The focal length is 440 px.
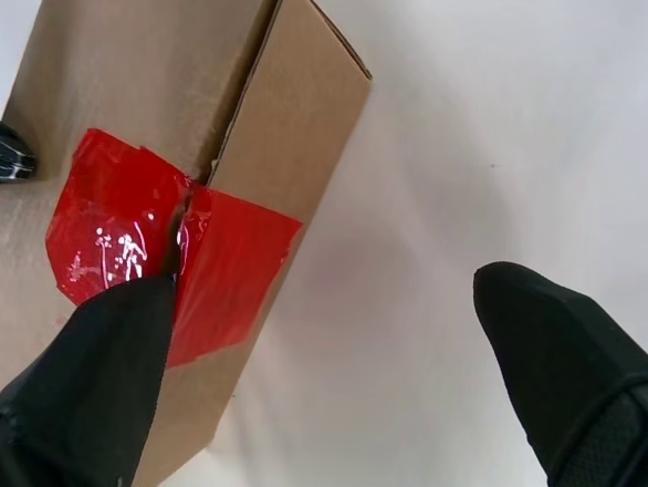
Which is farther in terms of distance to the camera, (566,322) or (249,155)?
(249,155)

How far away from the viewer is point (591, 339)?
6.7cm

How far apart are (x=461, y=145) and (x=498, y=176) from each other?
0.55 inches

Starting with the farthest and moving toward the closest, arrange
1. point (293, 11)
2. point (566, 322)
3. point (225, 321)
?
1. point (225, 321)
2. point (293, 11)
3. point (566, 322)

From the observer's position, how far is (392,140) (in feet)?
0.45

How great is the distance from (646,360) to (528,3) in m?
0.10

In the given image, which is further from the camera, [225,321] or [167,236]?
[225,321]

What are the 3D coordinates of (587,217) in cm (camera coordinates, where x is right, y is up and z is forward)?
(6.8, 0.7, 11.4)

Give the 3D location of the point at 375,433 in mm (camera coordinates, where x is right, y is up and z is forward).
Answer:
(16, -59, 133)

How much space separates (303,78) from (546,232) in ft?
0.25

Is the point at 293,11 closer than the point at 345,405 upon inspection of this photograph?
Yes

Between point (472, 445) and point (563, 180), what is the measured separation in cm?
7.5

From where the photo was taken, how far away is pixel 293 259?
0.494 feet

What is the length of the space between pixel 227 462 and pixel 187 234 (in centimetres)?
10.3

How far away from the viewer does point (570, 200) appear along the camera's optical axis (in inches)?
4.55

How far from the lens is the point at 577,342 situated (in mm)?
68

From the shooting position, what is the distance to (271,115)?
104 mm

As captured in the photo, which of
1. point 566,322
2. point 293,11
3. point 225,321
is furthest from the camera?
point 225,321

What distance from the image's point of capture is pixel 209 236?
0.10m

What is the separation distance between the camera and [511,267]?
93mm

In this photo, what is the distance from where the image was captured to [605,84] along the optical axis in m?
0.11

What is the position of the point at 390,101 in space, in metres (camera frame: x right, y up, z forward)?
(0.021, 0.045, 0.139)

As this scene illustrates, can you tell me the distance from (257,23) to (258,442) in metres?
0.13
